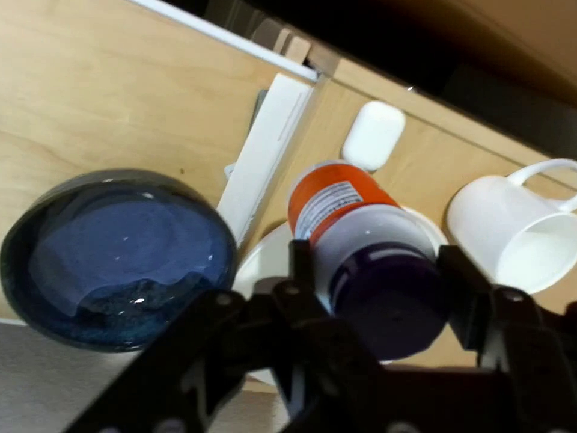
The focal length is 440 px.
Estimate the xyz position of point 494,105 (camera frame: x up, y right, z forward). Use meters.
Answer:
(0.237, 0.442, 0.933)

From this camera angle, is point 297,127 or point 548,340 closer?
point 548,340

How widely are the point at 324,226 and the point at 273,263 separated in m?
0.271

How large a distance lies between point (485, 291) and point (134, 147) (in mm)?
338

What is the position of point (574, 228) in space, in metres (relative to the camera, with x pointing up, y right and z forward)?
(-0.011, 0.268, 0.406)

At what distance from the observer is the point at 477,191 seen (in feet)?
1.407

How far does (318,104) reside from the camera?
1.237ft

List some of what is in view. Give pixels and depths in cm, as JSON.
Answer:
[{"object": "cylindrical white plastic bottle", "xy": [365, 233], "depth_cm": 16.2}]

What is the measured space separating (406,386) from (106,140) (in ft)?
1.190

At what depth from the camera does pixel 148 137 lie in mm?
391

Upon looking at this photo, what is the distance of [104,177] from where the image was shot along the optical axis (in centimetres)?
34.3

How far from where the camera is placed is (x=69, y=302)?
42.2 centimetres

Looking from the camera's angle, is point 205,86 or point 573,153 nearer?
point 205,86

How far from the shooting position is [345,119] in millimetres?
388

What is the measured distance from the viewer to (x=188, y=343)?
9.9cm

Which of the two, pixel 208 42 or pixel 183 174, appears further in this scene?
pixel 183 174

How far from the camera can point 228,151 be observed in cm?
41.4

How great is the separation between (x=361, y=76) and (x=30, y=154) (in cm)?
28.6
